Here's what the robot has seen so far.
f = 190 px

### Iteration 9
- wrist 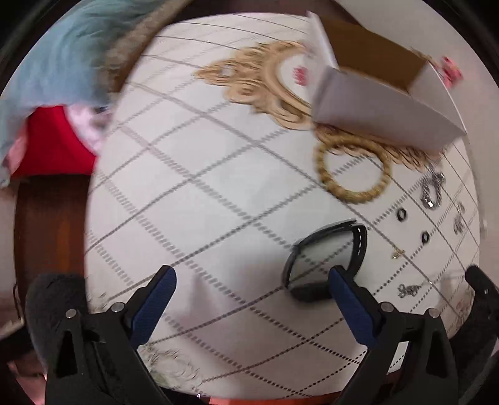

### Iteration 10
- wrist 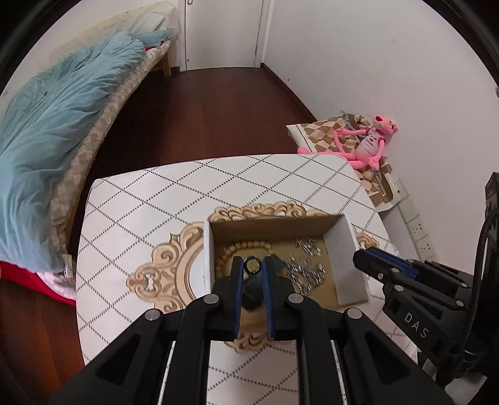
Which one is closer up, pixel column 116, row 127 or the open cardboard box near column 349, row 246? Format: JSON {"answer": "open cardboard box near column 349, row 246"}
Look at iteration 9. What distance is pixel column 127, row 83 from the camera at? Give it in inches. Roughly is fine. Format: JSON {"answer_in": 8}
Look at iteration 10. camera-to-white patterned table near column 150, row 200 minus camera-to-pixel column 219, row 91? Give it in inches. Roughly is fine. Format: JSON {"answer_in": -44}
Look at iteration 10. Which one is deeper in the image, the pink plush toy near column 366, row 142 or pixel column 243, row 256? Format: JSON {"answer": "pink plush toy near column 366, row 142"}
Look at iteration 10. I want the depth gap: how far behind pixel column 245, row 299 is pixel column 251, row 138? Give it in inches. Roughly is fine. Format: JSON {"answer_in": 35}
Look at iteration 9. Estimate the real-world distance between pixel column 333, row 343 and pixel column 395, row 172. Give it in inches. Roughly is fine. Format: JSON {"answer_in": 8}
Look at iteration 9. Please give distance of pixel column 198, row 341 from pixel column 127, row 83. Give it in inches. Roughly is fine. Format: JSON {"answer_in": 14}
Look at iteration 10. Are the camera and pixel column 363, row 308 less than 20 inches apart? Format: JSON {"answer": true}
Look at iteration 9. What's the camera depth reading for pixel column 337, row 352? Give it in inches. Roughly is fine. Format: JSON {"answer_in": 6}
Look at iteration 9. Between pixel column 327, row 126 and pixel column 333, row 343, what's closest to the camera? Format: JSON {"answer": "pixel column 333, row 343"}
